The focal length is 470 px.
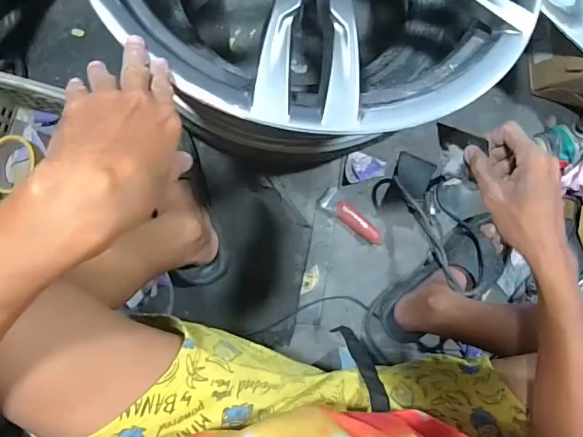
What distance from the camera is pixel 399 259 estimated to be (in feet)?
2.559

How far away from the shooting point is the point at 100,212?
21.7 centimetres

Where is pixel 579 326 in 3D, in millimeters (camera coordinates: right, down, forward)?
(254, 96, 349)

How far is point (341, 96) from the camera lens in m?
0.378

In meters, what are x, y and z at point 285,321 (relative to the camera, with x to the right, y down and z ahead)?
(-0.009, 0.169, 0.764)

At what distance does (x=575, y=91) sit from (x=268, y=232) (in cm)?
59.7

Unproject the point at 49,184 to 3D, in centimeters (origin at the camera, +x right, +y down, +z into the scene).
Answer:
(-11.6, -1.6, 20.4)

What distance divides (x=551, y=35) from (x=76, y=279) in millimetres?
802

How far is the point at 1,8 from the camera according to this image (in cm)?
67.1

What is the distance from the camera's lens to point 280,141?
62.4cm

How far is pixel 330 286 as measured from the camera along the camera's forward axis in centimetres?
76.8

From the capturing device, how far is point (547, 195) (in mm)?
375

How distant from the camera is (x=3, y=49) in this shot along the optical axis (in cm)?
69.4

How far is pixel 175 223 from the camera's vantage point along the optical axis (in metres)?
0.583
